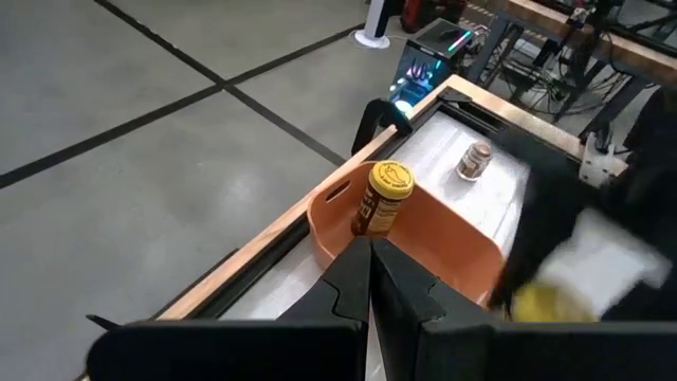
Query: In this picture, how far from the camera is pixel <398, 274>? Answer in a sentence.
Result: Seen from the camera, pixel <398, 274> lies at a depth of 7.7 centimetres.
Query: Please report the distance between the lens and pixel <310, 258>. Answer in a sentence.
Result: Pixel <310, 258> has a depth from the camera of 41.9 centimetres.
Query: i need the depth for pixel <316, 271>
Answer in a sentence.
Result: The photo places pixel <316, 271> at a depth of 41.0 centimetres.
